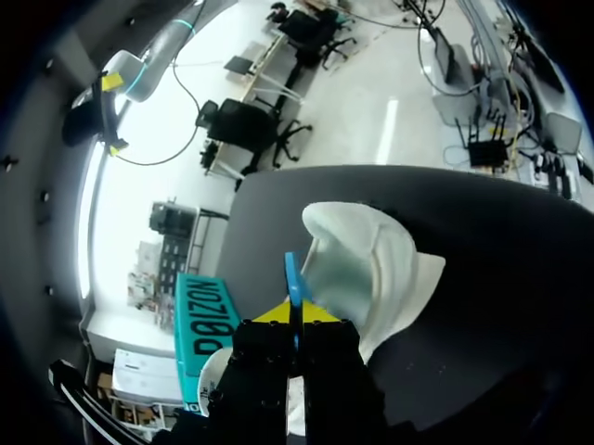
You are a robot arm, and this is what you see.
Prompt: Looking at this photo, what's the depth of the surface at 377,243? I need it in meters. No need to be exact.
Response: 0.1

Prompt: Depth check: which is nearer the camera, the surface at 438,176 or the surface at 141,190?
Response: surface at 438,176

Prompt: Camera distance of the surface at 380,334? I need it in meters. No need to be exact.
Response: 0.1

